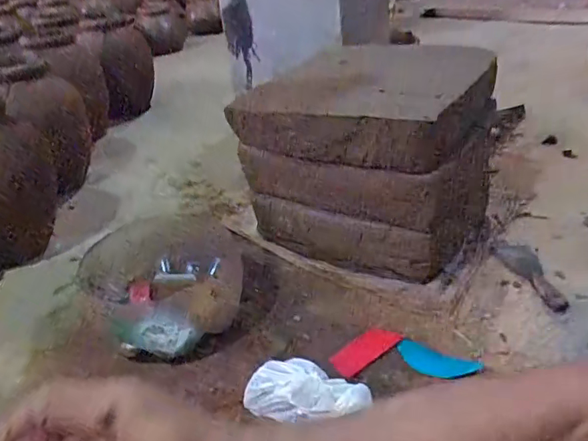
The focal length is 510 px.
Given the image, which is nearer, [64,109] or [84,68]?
[64,109]

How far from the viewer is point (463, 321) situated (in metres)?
0.763

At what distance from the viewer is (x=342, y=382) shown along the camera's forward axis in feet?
2.050

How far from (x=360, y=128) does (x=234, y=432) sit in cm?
49.7

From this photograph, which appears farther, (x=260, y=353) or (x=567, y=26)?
(x=567, y=26)

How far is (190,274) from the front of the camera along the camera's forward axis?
88.8 cm

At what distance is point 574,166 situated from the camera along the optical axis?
111.4 cm

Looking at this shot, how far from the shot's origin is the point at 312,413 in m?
0.605

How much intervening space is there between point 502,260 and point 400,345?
10.84 inches

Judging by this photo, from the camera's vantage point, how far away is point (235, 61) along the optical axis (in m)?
1.549

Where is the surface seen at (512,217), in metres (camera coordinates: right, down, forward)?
(0.421, -0.006, 0.971)

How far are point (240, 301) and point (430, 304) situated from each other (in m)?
0.317

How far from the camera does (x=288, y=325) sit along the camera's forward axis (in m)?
0.794

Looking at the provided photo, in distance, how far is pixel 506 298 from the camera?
2.579 ft

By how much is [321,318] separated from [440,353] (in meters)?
0.188

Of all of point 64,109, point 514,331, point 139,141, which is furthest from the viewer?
point 139,141

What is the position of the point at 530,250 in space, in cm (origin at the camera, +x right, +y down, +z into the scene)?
(41.5, 5.2, 88.8)

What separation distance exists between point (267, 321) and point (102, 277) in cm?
29.6

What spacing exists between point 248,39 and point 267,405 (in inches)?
42.86

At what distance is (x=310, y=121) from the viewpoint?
2.446ft

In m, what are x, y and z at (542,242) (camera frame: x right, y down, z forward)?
(0.449, 0.040, 0.911)

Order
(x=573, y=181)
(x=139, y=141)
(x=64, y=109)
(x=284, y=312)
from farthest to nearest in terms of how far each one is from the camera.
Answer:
(x=139, y=141), (x=64, y=109), (x=573, y=181), (x=284, y=312)

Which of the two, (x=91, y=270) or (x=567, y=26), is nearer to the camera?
(x=91, y=270)
